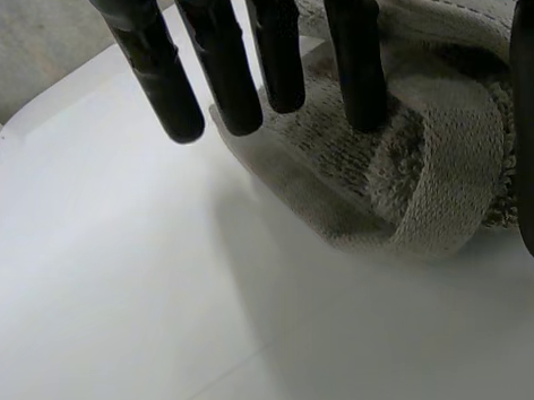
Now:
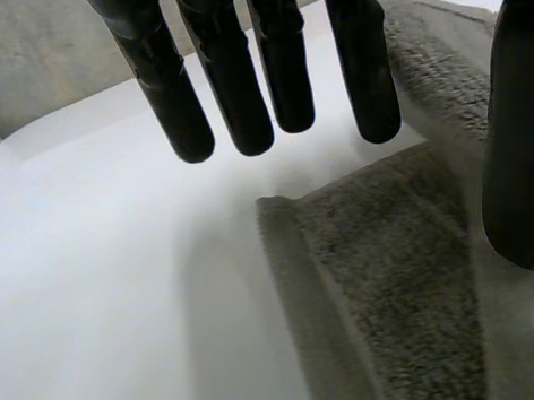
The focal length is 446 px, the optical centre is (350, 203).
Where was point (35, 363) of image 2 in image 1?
[75, 260]
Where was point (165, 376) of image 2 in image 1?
[169, 243]
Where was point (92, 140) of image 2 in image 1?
[82, 106]
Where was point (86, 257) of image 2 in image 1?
[97, 188]
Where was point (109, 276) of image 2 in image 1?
[117, 196]
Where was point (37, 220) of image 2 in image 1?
[52, 175]
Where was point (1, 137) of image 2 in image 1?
[2, 123]
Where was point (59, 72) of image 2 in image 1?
[39, 54]
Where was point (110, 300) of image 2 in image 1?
[121, 210]
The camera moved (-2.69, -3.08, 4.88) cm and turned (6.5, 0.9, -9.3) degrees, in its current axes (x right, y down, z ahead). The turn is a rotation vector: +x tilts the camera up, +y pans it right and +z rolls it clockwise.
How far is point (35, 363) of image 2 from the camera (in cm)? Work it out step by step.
Match in image 1: (75, 260)
Lens distortion: small
Without the rotation = (75, 260) rotated by (-6.5, -0.9, 9.3) degrees = (51, 266)
Disparity in y = 266 - 363 = -97 px
Pixels from centre = 266 - 203 = 63 px
Depth = (focal length × move down - pixels from centre × move ahead) / disparity = (446 × (-3.08) - 63 × 4.88) / (-97) = (-1373.68 - 307.44) / (-97) = -1681.12 / (-97) = 17.3 cm
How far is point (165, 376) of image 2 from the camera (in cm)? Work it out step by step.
Match in image 1: (169, 243)
Lens distortion: small
Without the rotation = (169, 243) rotated by (-6.5, -0.9, 9.3) degrees = (150, 264)
Disparity in y = 264 - 376 = -112 px
Pixels from centre = 264 - 203 = 61 px
Depth = (focal length × move down - pixels from centre × move ahead) / disparity = (446 × (-3.08) - 61 × 4.88) / (-112) = (-1373.68 - 297.68) / (-112) = -1671.36 / (-112) = 14.9 cm
